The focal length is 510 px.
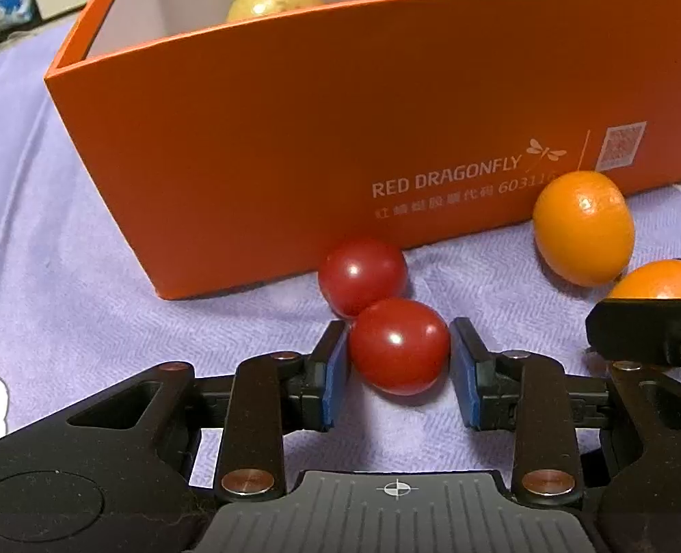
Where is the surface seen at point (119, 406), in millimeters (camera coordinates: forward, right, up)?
(91, -43, -26)

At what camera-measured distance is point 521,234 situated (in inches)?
7.57

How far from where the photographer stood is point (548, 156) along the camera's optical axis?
0.167 meters

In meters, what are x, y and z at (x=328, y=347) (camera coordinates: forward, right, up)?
(0.132, -0.003, -0.018)

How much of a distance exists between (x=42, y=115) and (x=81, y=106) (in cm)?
22.6

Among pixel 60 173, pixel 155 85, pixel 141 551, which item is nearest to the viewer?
pixel 141 551

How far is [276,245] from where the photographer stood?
177mm

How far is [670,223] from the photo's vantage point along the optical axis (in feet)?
0.617

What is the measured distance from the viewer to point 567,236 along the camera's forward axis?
15.7cm

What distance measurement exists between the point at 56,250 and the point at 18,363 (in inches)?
2.34

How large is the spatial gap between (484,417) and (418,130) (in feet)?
0.283

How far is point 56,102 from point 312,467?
0.423ft

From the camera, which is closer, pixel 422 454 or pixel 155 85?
pixel 155 85

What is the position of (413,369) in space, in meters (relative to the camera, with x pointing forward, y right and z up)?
(0.143, 0.020, -0.027)

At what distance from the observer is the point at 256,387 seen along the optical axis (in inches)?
3.94

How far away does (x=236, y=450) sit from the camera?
7.6 centimetres

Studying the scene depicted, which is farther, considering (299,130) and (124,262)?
(124,262)

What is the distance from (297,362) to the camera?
0.118m

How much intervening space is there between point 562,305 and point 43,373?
203 mm

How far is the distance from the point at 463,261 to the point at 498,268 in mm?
14

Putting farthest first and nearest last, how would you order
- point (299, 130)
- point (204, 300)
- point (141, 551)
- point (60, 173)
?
point (60, 173) > point (204, 300) > point (299, 130) > point (141, 551)

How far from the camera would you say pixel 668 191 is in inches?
7.81
